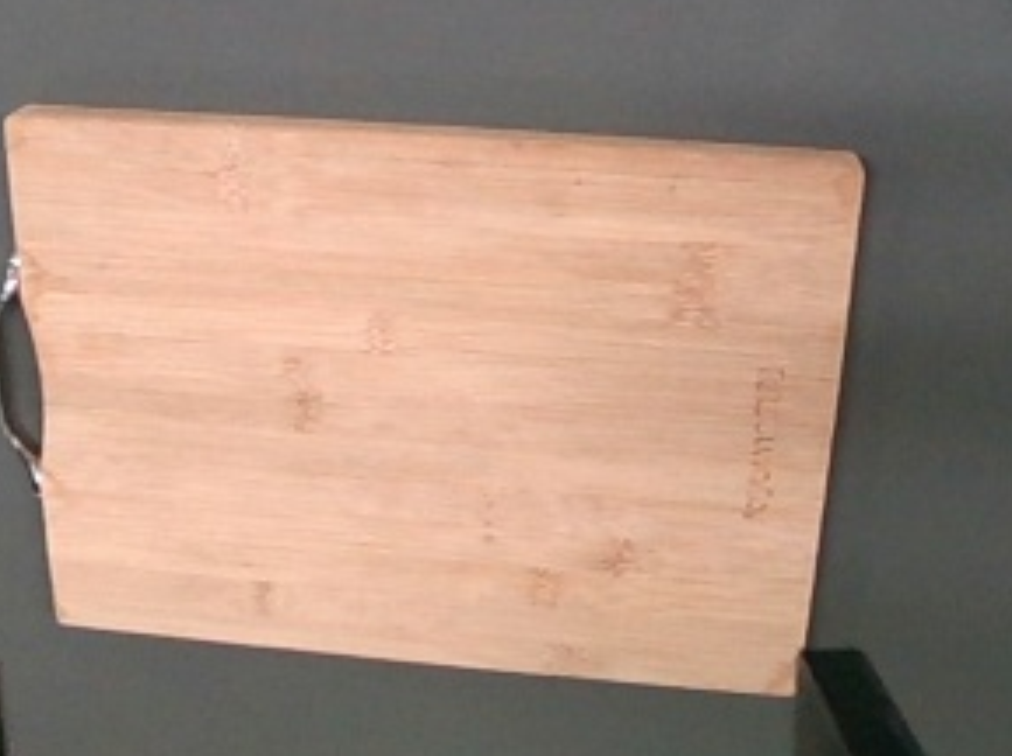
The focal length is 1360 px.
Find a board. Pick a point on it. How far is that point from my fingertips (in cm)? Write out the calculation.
Where the fingertips would meet: at (405, 741), depth ≈ 16.4 cm
Board: at (404, 390), depth ≈ 54.7 cm
Ahead = object depth - fingertip depth = 54.7 - 16.4 = 38.3 cm
Right of the fingertips ≈ -2.4 cm
Down from the fingertips ≈ 0.3 cm
Straight-line distance = sqrt(ahead^2 + right^2 + down^2) = sqrt(38.3^2 + (-2.4)^2 + 0.3^2) = 38.4 cm
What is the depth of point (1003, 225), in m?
0.508
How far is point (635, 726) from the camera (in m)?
0.599
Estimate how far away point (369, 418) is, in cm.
55.4
